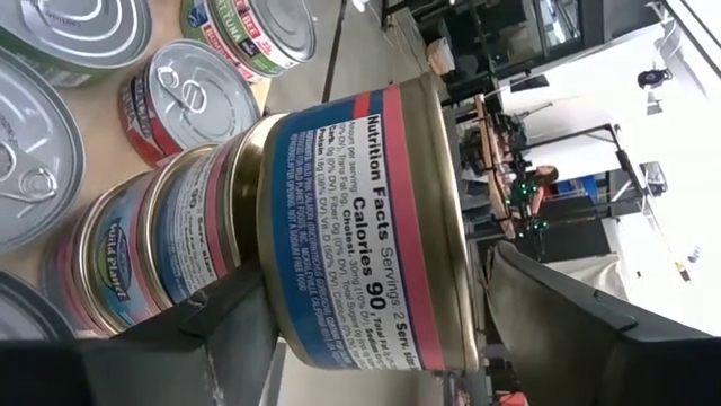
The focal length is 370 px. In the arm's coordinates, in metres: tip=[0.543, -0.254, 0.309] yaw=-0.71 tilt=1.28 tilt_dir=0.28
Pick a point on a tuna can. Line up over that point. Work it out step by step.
Tuna can: at (362, 243)
Spot straight below the gripper: (129, 315)
Offset right in the image: about -0.027 m (measured parallel to the ground, though from here the point appears right of the landing spot)
Offset up in the image: about -0.006 m (measured parallel to the ground, though from here the point appears above the landing spot)
Image right, in the arm's axes = (cos(yaw), sin(yaw)) = (cos(-0.71), sin(-0.71)) = (0.758, -0.652)
Image up, in the arm's axes = (-sin(yaw), cos(yaw)) = (0.652, 0.758)
Move = offset right * image right + offset up * image up = -0.027 * (0.758, -0.652) + (-0.006) * (0.652, 0.758) = (-0.024, 0.013) m
Target = tip + move = (0.543, -0.254) + (-0.024, 0.013) = (0.519, -0.241) m
Length of the move = sqrt((-0.024)^2 + 0.013^2) = 0.027 m
Lined up already (within 0.02 m)? 0.027 >= 0.02, so no
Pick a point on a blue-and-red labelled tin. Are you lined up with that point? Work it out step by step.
Blue-and-red labelled tin: at (118, 285)
Spot straight below the gripper: (129, 315)
Offset right in the image: about -0.023 m
Offset up in the image: about 0.001 m
Image right, in the arm's axes = (cos(yaw), sin(yaw)) = (cos(-0.71), sin(-0.71)) = (0.758, -0.652)
Image up, in the arm's axes = (-sin(yaw), cos(yaw)) = (0.652, 0.758)
Move = offset right * image right + offset up * image up = -0.023 * (0.758, -0.652) + 0.001 * (0.652, 0.758) = (-0.017, 0.016) m
Target = tip + move = (0.543, -0.254) + (-0.017, 0.016) = (0.526, -0.238) m
Length of the move = sqrt((-0.017)^2 + 0.016^2) = 0.023 m
Lined up (within 0.02 m)? 0.023 >= 0.02, so no
